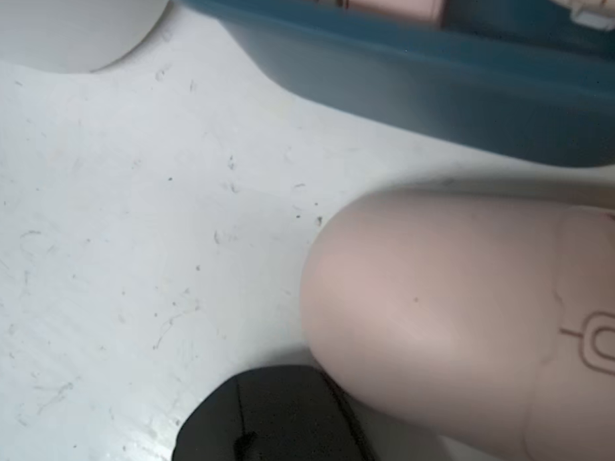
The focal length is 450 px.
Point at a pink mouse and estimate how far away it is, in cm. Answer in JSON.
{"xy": [572, 336], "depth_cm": 8.7}
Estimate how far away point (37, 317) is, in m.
0.16
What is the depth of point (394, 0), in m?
0.12
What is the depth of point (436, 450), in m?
0.12
